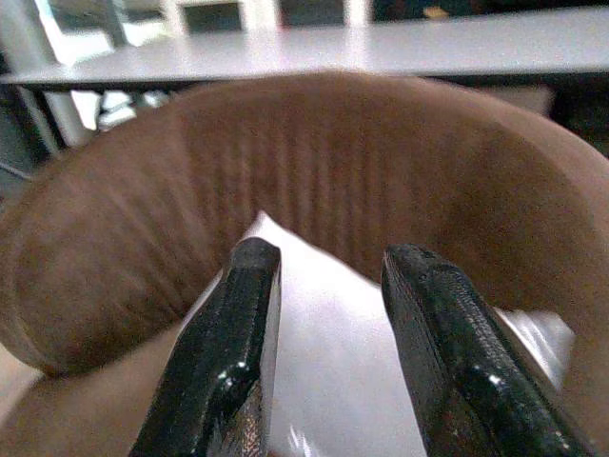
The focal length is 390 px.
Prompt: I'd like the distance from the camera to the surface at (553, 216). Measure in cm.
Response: 38.8 cm

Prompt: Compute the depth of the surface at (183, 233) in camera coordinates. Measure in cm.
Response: 59.9 cm

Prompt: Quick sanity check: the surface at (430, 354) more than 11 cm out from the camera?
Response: Nope

